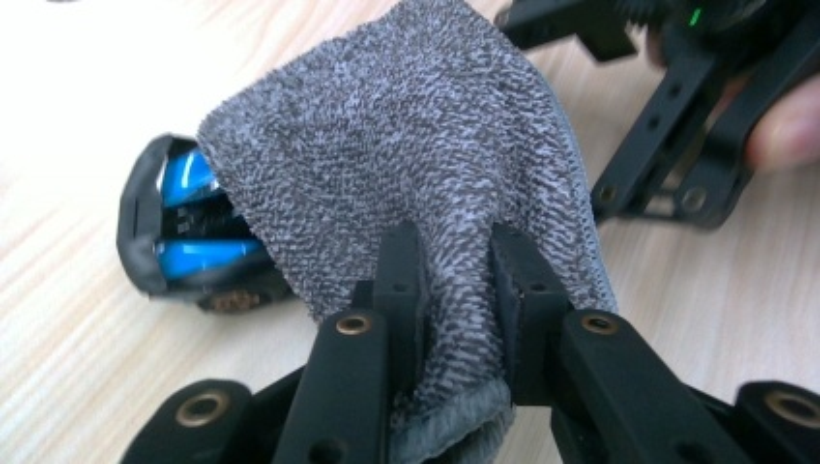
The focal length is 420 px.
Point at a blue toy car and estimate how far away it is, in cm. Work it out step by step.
Pixel: (194, 258)
Edges: (134, 166), (229, 312)
Span in the image = √((229 - 134)² + (312 - 166)²) = 174 px
Physical span ≈ 6.4 cm
Distance from the camera = focal length × physical span / span in the image = 420 × 6.4 / 174 = 15.4 cm
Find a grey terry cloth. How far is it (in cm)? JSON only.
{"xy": [405, 126], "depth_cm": 11.5}
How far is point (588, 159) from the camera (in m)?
0.19
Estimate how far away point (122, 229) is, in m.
0.14
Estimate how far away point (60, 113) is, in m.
0.22
